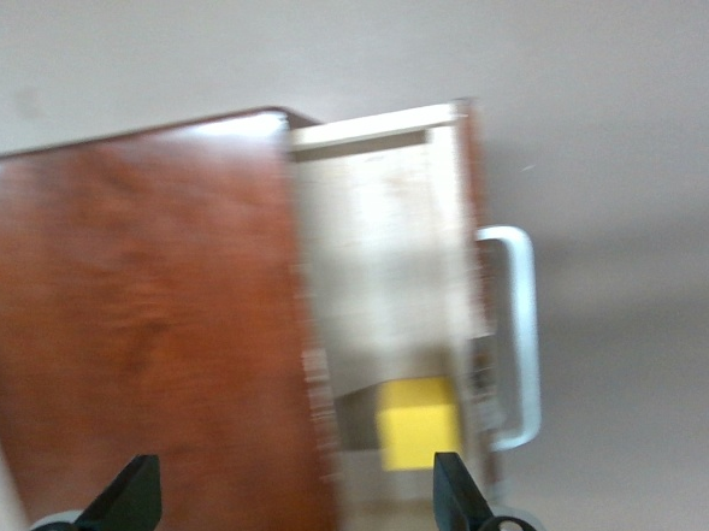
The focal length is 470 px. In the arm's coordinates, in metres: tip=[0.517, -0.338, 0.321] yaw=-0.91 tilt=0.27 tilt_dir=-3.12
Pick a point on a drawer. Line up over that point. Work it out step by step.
Drawer: pixel (384, 277)
Going straight down, the gripper lands at: (354, 303)
Error right in the image ≈ 0.021 m
Error up in the image ≈ 0.020 m
Image right, in the arm's axes = (cos(yaw), sin(yaw)) = (cos(-0.91), sin(-0.91)) = (0.614, -0.790)
Image up, in the arm's axes = (-sin(yaw), cos(yaw)) = (0.790, 0.614)
Move = error right × image right + error up × image up = 0.021 × (0.614, -0.790) + 0.020 × (0.790, 0.614) = (0.029, -0.004) m
Target = tip + move = (0.517, -0.338) + (0.029, -0.004) = (0.546, -0.342) m
Distance to move = √(0.029² + (-0.004)²) = 0.029 m
Lined up before moving (within 0.02 m)? 0.029 ≥ 0.02, so no
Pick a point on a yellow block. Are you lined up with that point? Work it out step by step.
Yellow block: pixel (419, 422)
Going straight down, the gripper lands at: (354, 303)
Error right in the image ≈ 0.047 m
Error up in the image ≈ -0.060 m
Image right, in the arm's axes = (cos(yaw), sin(yaw)) = (cos(-0.91), sin(-0.91)) = (0.614, -0.790)
Image up, in the arm's axes = (-sin(yaw), cos(yaw)) = (0.790, 0.614)
Move = error right × image right + error up × image up = 0.047 × (0.614, -0.790) + (-0.060) × (0.790, 0.614) = (-0.019, -0.074) m
Target = tip + move = (0.517, -0.338) + (-0.019, -0.074) = (0.498, -0.412) m
Distance to move = √((-0.019)² + (-0.074)²) = 0.076 m
Lined up (within 0.02 m)? 0.076 ≥ 0.02, so no
